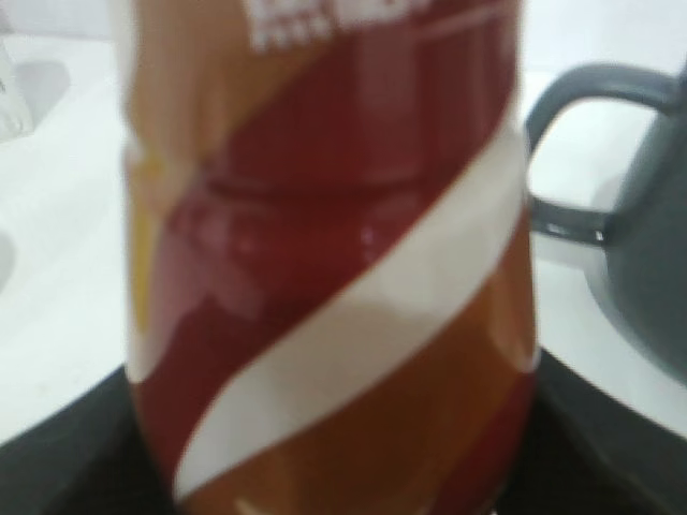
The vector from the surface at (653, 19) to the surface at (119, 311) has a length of 10.9 in.
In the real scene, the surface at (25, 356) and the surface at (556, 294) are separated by 7.7 in, point to point.
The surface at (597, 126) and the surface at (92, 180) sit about 10.2 in from each other.
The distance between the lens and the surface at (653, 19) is 10.2 in.
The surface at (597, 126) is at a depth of 10.9 in.
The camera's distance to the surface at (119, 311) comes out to 8.0 in.
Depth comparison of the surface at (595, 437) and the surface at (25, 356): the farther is the surface at (25, 356).
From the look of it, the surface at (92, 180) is 10.5 in from the camera.
